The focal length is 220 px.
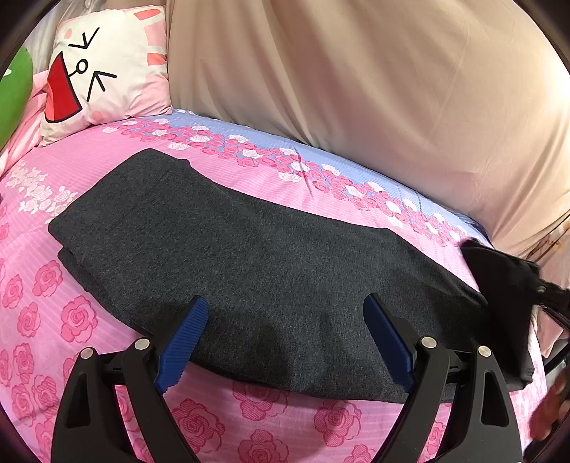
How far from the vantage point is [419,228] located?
355 millimetres

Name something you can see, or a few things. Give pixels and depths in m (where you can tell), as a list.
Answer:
- bedsheet (89, 321)
- curtain (392, 89): 0.291 m
- pants (249, 256): 0.166 m

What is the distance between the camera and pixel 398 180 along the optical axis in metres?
0.46

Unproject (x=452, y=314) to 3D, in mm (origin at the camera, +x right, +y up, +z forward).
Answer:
(179, -81, 179)

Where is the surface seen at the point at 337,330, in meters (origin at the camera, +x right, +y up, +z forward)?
(0.036, -0.065, 0.145)

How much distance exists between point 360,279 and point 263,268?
86 mm

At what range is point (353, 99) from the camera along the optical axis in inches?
13.15

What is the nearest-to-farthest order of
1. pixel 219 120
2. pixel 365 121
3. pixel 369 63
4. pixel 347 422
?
pixel 347 422 → pixel 369 63 → pixel 365 121 → pixel 219 120

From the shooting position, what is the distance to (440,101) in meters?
0.27

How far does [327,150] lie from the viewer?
0.47 metres

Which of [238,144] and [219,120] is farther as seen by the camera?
[219,120]

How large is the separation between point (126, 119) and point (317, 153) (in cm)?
44.2

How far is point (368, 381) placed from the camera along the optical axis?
119mm

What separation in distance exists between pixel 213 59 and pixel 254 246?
0.44m

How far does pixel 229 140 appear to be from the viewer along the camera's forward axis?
37.1 centimetres

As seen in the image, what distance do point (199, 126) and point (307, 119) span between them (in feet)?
0.74

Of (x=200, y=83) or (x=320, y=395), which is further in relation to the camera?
(x=200, y=83)

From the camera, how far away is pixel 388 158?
41.5 centimetres
